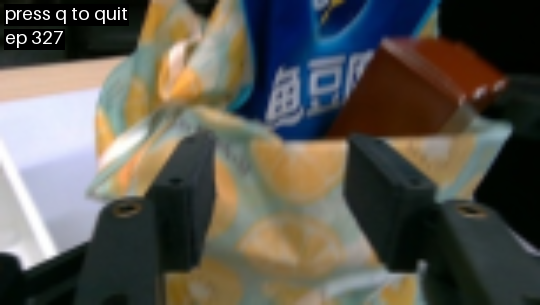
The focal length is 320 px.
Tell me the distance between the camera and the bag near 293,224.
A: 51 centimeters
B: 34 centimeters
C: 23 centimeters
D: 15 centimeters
D: 15 centimeters
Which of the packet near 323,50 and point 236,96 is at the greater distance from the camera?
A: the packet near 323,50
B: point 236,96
A: the packet near 323,50
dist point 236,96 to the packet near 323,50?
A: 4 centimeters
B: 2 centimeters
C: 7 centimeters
C: 7 centimeters
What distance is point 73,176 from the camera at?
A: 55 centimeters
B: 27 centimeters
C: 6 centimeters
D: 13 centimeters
B: 27 centimeters
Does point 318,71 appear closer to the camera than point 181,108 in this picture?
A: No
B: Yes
A: No
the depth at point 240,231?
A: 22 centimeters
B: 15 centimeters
B: 15 centimeters
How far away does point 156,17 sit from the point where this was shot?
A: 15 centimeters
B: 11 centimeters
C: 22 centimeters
A: 15 centimeters
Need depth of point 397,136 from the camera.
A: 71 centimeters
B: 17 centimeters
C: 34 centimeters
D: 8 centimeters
B: 17 centimeters
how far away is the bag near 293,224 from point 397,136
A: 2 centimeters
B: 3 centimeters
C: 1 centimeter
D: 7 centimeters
D: 7 centimeters
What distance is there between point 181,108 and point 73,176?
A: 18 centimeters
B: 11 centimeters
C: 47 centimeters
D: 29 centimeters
A: 18 centimeters
